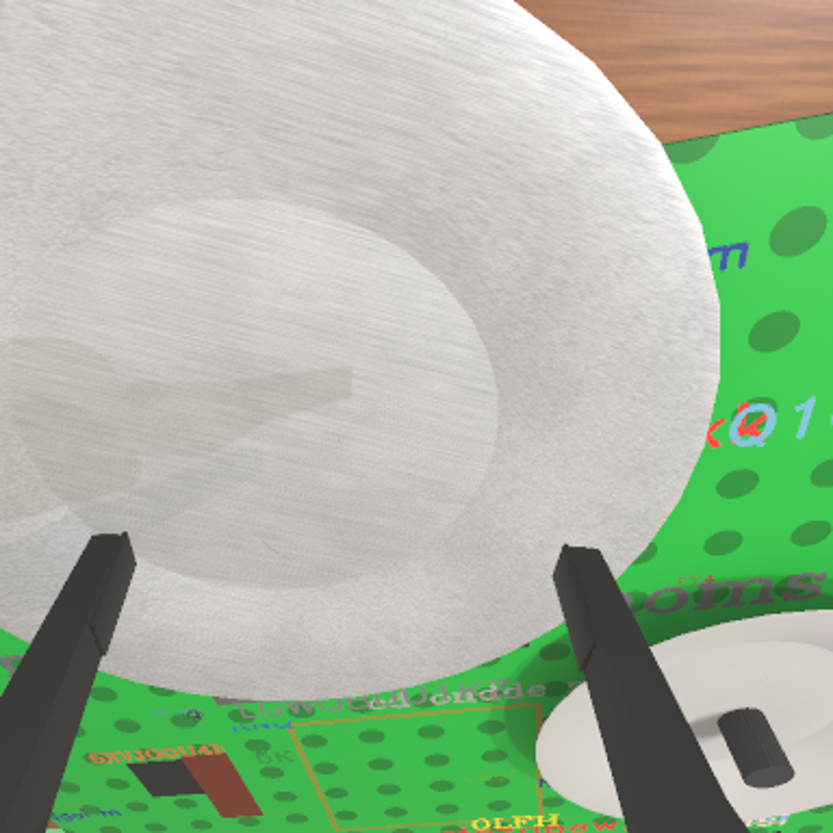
The estimated depth of the plate at (246, 322) from the camera is sixteen centimetres.
The cap lies ahead of the gripper tips, along the gripper axis, by five centimetres.
The gap between the jaw tips and the plate at (779, 677) is about twenty-three centimetres.
